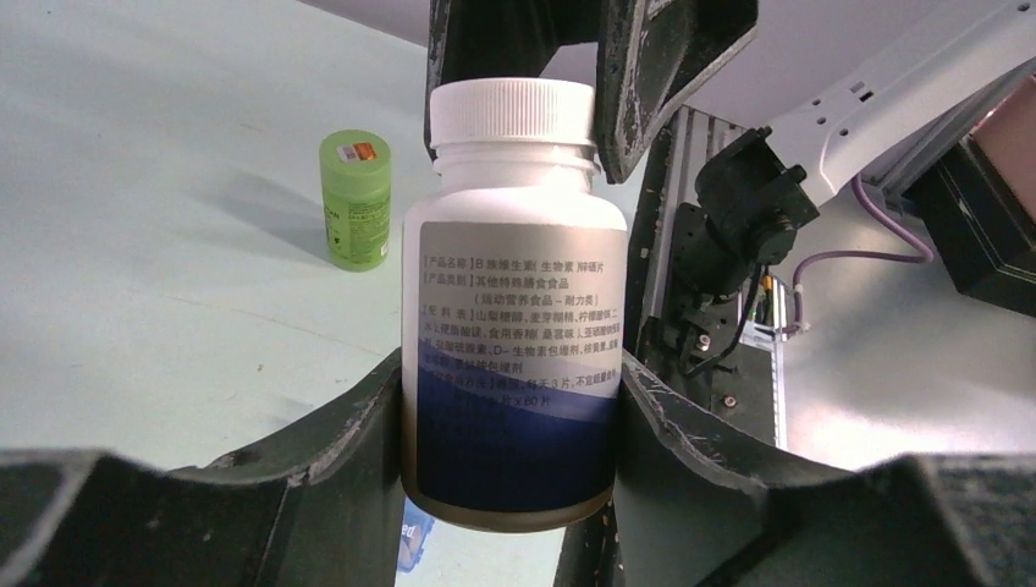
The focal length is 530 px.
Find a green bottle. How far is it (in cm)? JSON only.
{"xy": [354, 149], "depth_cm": 37.0}
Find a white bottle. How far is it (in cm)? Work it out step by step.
Location: (512, 237)
Endpoints: (508, 531), (518, 79)
Apparent size = sqrt((518 - 508)**2 + (531 - 79)**2) = 452 px
Real size ~ 8.6 cm
Distance = focal length * real size / apparent size = 530 * 8.6 / 452 = 10.1 cm
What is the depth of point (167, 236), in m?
0.415
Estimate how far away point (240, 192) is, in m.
0.459
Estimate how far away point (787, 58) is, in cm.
64.0
